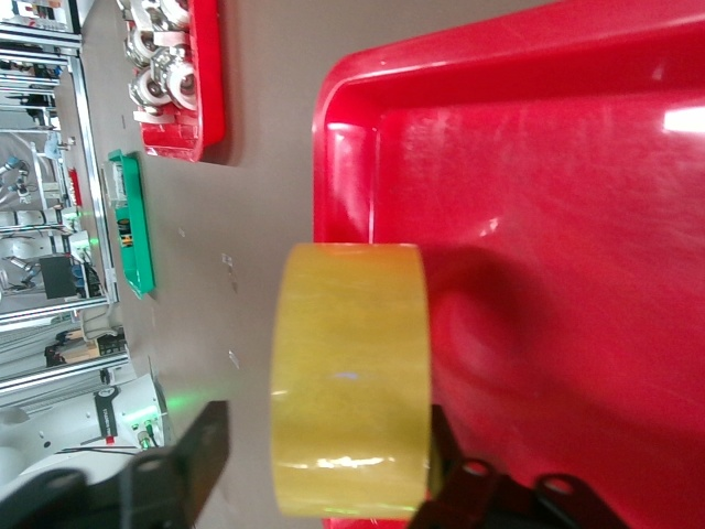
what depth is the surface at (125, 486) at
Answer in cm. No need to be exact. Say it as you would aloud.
Ten centimetres.
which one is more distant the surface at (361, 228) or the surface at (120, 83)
The surface at (120, 83).
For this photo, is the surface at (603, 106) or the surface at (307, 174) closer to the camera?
The surface at (603, 106).
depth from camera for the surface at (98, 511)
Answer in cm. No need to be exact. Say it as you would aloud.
Ten centimetres.
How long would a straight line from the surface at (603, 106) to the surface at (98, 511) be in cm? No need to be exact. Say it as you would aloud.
Nineteen centimetres.
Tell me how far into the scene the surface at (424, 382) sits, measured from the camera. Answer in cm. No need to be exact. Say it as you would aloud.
Thirteen centimetres.
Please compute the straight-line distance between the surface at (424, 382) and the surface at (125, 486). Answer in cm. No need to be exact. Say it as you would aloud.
Nine centimetres.
